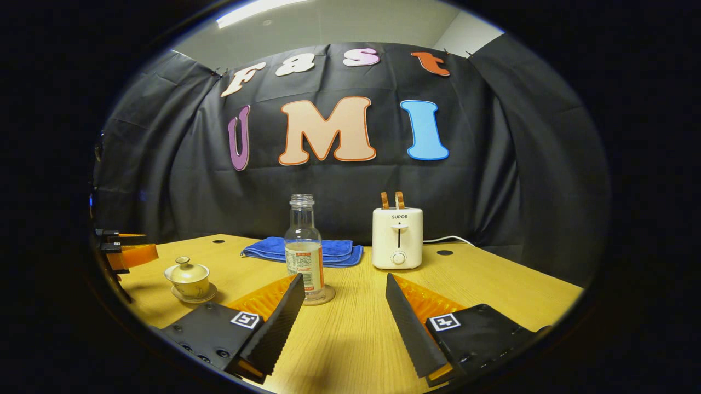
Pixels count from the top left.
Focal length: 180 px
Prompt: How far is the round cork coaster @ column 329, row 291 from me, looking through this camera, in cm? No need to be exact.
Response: Around 28 cm

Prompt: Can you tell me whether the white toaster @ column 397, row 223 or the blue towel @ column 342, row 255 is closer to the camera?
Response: The white toaster

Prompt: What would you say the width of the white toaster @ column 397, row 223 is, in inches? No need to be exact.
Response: Around 5 in

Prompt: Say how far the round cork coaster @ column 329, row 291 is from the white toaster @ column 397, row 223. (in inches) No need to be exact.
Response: Around 9 in

